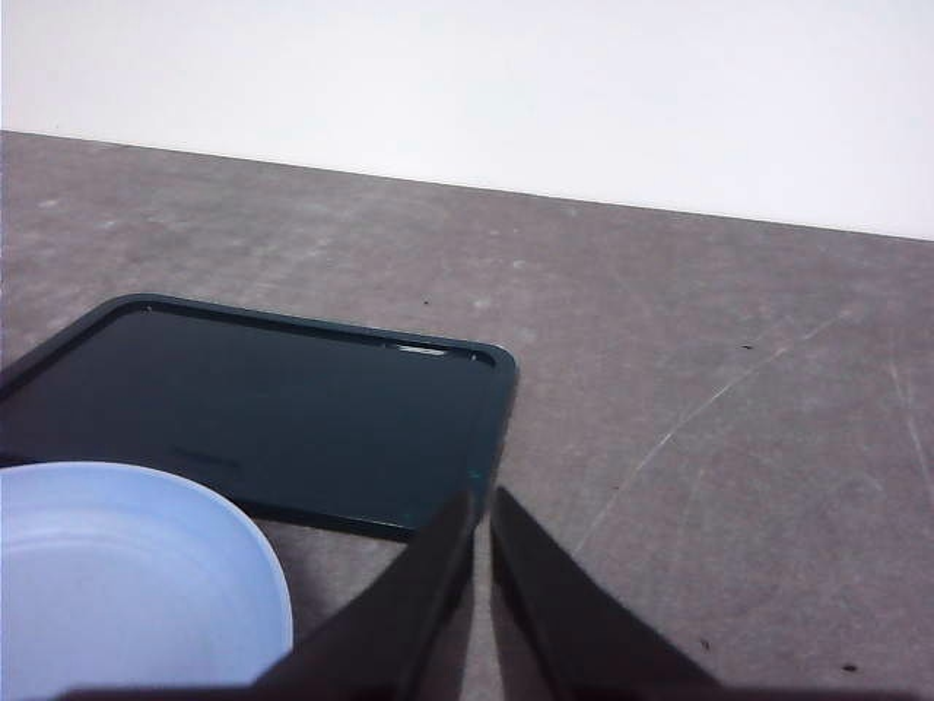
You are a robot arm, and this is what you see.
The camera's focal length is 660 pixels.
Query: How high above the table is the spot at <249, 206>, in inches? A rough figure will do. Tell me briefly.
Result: Relative to the table, the height of the spot at <249, 206> is 0 inches.
